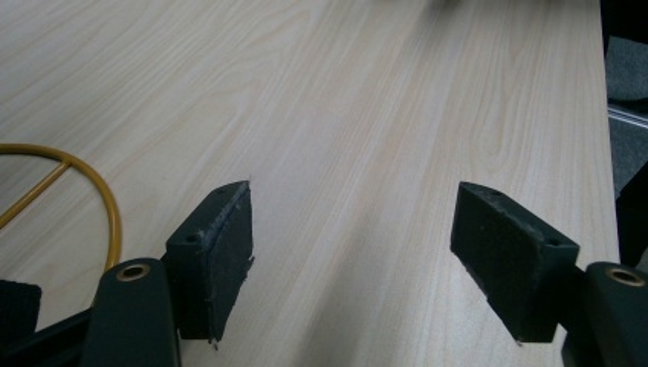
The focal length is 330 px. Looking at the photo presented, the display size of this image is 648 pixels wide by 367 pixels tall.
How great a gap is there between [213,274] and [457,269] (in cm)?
13.1

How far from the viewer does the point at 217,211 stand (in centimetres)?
7.9

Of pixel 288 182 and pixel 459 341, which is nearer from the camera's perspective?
pixel 459 341

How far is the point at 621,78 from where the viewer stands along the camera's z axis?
129.2 centimetres

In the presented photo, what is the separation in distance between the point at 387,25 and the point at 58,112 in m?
0.245

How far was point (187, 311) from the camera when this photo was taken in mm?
71

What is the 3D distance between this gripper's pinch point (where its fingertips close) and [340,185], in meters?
0.075

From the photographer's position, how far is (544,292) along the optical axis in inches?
2.75

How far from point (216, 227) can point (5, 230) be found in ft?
0.537

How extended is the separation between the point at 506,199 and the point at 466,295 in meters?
0.088

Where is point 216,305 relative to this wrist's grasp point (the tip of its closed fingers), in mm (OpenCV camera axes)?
(-33, 19, -41)

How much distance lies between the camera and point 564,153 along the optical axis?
207 millimetres

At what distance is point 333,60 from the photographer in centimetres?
24.6

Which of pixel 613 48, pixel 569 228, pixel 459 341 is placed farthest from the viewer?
pixel 613 48

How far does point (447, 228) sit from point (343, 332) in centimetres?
7.7

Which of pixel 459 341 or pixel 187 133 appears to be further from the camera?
pixel 187 133

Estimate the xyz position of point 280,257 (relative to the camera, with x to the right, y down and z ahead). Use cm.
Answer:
(-2.2, 3.6, 16.4)

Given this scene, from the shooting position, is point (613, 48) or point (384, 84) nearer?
point (384, 84)

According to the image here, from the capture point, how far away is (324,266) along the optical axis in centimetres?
16.2

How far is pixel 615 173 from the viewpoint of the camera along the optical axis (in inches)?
40.76

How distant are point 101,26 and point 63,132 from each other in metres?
0.110

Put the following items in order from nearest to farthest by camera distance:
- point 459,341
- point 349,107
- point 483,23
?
point 459,341 < point 349,107 < point 483,23

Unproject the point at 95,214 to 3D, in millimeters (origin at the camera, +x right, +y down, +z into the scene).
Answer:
(-119, 16, 172)

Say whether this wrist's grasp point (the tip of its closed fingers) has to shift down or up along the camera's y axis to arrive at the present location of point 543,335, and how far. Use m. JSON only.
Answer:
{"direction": "down", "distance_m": 0.026}

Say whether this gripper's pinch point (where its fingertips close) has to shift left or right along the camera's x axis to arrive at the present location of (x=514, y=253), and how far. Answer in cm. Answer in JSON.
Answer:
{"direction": "right", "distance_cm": 3.4}

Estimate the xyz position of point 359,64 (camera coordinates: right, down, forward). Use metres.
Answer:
(0.026, -0.088, 0.245)

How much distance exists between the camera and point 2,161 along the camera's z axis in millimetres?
188
